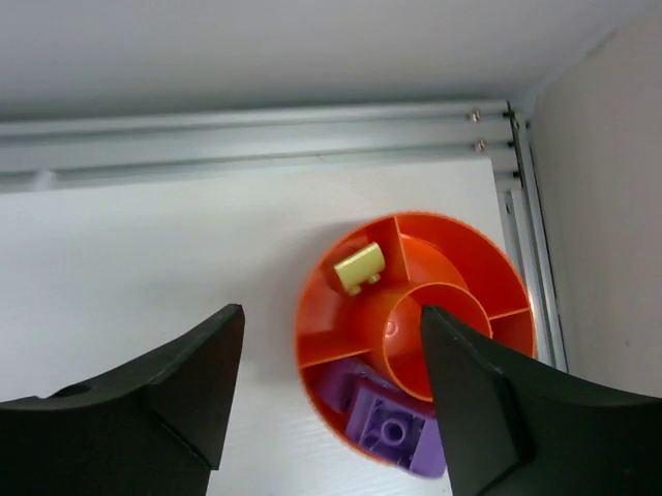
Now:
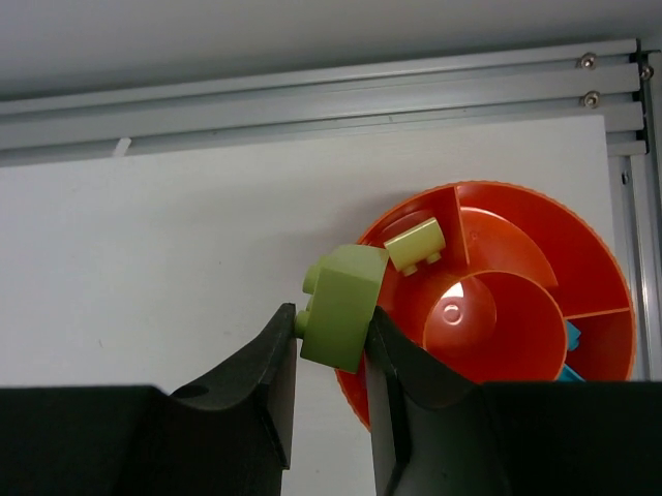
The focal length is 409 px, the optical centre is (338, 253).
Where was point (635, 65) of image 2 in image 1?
[508, 120]
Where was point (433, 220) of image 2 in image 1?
[375, 244]
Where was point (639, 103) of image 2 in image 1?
[513, 150]
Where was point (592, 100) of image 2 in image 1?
[480, 147]
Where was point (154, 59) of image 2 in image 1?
[83, 93]
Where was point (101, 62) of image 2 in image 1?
[20, 93]
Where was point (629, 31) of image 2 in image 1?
[500, 93]
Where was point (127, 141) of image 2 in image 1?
[47, 173]
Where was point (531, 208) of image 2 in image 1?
[450, 232]
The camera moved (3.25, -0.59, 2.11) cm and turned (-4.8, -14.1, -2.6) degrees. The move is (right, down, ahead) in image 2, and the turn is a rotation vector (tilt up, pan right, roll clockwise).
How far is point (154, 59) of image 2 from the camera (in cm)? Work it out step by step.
Same point in image 1: (83, 93)
Lens distortion: small
Corrected for the turn = (83, 93) rotated by (4.8, 14.1, 2.6) degrees = (207, 64)
Parallax in x = 207 - 154 = 53 px
Pixels from centre = 207 - 338 = -131 px
Depth = (focal length * move right - pixels from centre * move ahead) / parallax = (409 * 3.25 - (-131) * 2.11) / 53 = (1329.25 - (-276.41)) / 53 = 1605.66 / 53 = 30.3 cm
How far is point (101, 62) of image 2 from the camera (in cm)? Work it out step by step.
Same point in image 1: (20, 93)
Lens distortion: small
Corrected for the turn = (20, 93) rotated by (4.8, 14.1, 2.6) degrees = (157, 67)
Parallax in x = 157 - 101 = 56 px
Pixels from centre = 157 - 338 = -181 px
Depth = (focal length * move right - pixels from centre * move ahead) / parallax = (409 * 3.25 - (-181) * 2.11) / 56 = (1329.25 - (-381.91)) / 56 = 1711.16 / 56 = 30.6 cm
